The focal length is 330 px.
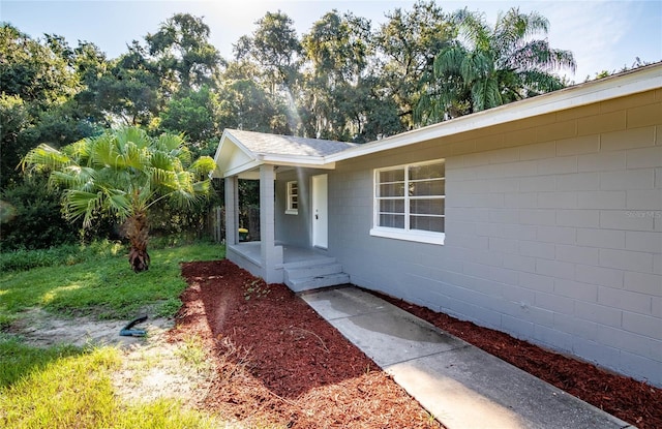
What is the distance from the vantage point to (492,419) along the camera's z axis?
2699mm

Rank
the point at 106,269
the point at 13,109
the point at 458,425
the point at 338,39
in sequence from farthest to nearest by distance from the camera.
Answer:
1. the point at 338,39
2. the point at 13,109
3. the point at 106,269
4. the point at 458,425

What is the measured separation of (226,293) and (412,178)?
429 centimetres

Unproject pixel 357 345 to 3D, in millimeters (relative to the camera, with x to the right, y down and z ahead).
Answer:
(329, 1639, 4113)

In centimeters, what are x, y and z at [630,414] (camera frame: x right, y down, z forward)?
(250, 166, 275)

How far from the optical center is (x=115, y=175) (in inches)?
281

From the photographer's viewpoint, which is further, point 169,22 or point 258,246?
point 169,22

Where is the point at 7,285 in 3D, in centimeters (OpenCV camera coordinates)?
(-709, 157, 723)

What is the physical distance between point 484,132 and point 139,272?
26.1ft

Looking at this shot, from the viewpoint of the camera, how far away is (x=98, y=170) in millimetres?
7316

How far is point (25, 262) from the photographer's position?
9367 millimetres

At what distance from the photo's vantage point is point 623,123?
321 cm

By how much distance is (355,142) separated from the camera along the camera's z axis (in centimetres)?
1942

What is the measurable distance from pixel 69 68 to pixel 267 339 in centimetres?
2458

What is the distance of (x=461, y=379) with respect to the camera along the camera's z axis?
329cm

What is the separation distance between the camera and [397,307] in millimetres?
5621

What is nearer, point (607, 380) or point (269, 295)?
point (607, 380)

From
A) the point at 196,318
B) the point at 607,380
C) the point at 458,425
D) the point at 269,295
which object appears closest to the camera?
the point at 458,425

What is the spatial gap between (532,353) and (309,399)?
105 inches

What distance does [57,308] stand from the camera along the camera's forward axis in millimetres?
5578

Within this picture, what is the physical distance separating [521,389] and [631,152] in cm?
250

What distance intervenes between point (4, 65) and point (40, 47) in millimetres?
2743
